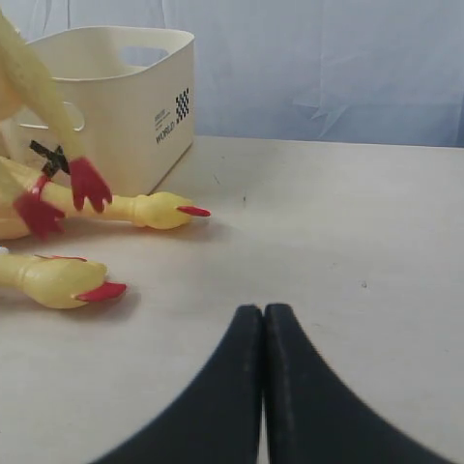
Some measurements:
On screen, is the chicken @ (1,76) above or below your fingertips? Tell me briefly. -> In the photo, the chicken @ (1,76) is above the fingertips.
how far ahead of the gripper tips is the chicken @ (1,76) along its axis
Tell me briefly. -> 22.3 centimeters forward.
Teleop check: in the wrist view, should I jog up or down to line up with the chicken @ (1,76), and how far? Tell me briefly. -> You need 4.5 centimeters up.
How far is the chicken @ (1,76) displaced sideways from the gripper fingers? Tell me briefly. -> 16.7 centimeters to the left, approximately.
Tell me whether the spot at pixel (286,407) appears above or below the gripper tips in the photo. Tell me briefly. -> The spot at pixel (286,407) appears below the gripper tips in the photo.
